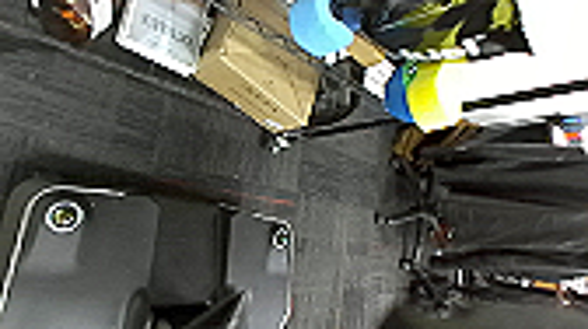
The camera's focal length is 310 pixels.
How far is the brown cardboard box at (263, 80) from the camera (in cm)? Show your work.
True size: about 31.7 cm
Opposite edges: (208, 46), (309, 109)
Size in pixels = sqrt((309 - 208)^2 + (109 - 46)^2) = 119 px
Depth = focal length * true size / size in pixels = 310 * 31.7 / 119 = 82.6 cm
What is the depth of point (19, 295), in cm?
49.2
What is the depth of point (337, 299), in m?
1.48
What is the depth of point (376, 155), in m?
1.80
